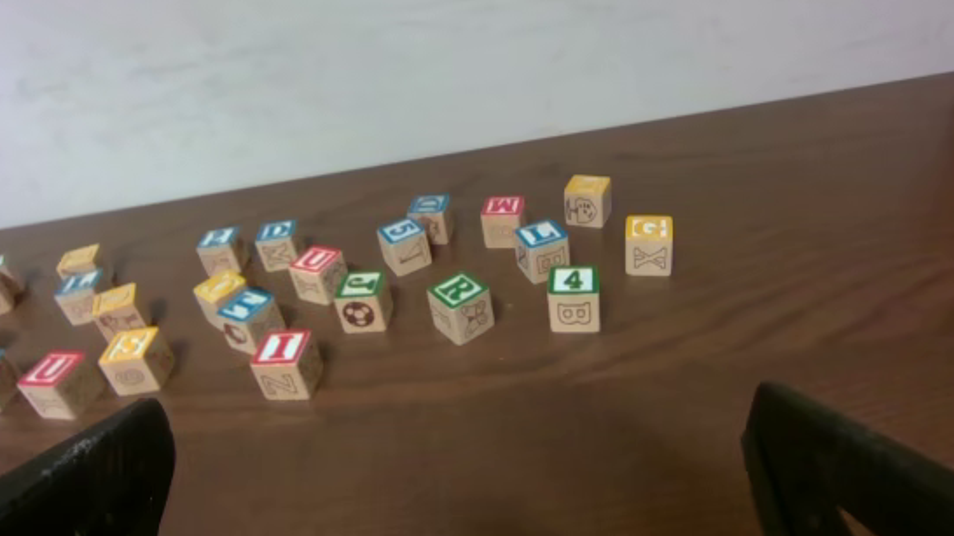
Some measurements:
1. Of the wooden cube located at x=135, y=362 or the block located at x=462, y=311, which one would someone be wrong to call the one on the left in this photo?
The block.
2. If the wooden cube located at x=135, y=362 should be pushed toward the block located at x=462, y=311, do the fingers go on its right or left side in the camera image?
Left.
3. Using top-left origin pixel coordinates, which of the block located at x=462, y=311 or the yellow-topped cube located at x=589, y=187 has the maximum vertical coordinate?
The block.
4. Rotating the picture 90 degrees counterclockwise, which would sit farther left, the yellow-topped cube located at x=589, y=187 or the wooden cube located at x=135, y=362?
The yellow-topped cube.
